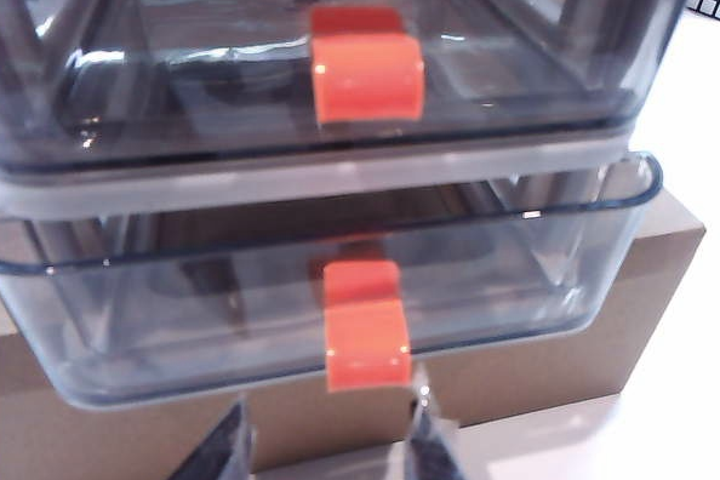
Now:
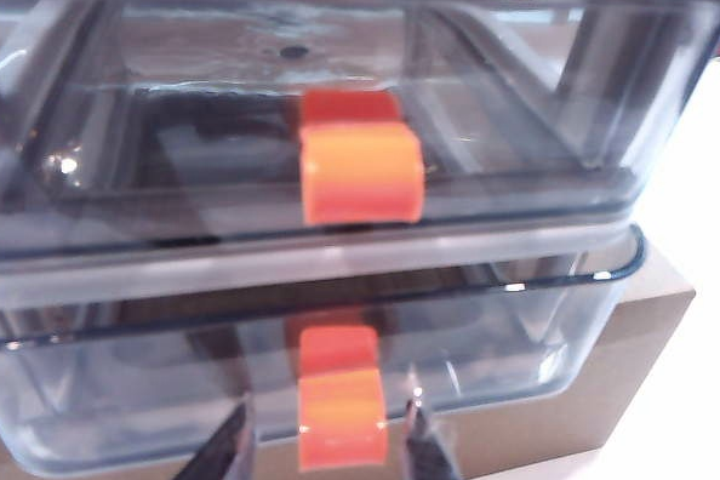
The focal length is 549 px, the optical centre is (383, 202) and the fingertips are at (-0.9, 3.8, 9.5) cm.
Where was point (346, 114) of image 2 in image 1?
[353, 26]
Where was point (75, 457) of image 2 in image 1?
[114, 389]
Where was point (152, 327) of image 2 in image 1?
[183, 253]
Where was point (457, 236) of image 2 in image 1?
[465, 152]
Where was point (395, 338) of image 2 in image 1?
[414, 269]
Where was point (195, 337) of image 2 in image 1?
[227, 264]
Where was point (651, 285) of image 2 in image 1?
[661, 222]
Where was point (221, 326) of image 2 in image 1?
[249, 253]
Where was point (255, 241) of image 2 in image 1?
[275, 156]
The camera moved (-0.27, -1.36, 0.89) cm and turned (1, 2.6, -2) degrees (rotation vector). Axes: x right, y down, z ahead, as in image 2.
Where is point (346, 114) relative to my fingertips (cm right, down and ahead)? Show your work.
Match in image 1: (353, 26)
Lens distortion: small
Without the rotation = (353, 26) rotated by (-1, -2.6, 2) degrees = (334, 35)
Disparity in y = 35 − 114 = -79 px
Pixels from centre = 35 − 202 = -167 px
Depth = (focal length × move down − pixels from centre × move ahead) / disparity = (549 × (-1.36) − (-167) × 0.89) / (-79) = (-746.64 − (-148.63)) / (-79) = -598.01 / (-79) = 7.6 cm
Right of the camera = (x − centre x) × depth / focal length = (346 − 383) × 7.6 / 549 = -0.5 cm
Down from the camera = (y − centre y) × depth / focal length = (114 − 202) × 7.6 / 549 = -1.2 cm
From the fingertips = (right, down, depth) − fingertips = (-0.5, -1.2, 7.6) − (-0.9, 3.8, 9.5) = (0.4, -5.0, -1.9) cm
Between the fingers? no
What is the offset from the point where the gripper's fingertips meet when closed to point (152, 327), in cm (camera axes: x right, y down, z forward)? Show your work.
Match in image 1: (183, 253)
Lens distortion: small
Without the rotation = (183, 253) rotated by (-1, -2.6, 2) degrees = (152, 256)
Disparity in y = 256 − 327 = -71 px
Pixels from centre = 256 − 202 = 54 px
Depth = (focal length × move down − pixels from centre × move ahead) / disparity = (549 × (-1.36) − 54 × 0.89) / (-71) = (-746.64 − 48.06) / (-71) = -794.7 / (-71) = 11.2 cm
Right of the camera = (x − centre x) × depth / focal length = (152 − 383) × 11.2 / 549 = -4.7 cm
Down from the camera = (y − centre y) × depth / focal length = (327 − 202) × 11.2 / 549 = 2.6 cm
From the fingertips = (right, down, depth) − fingertips = (-4.7, 2.6, 11.2) − (-0.9, 3.8, 9.5) = (-3.8, -1.2, 1.7) cm
Between the fingers? no
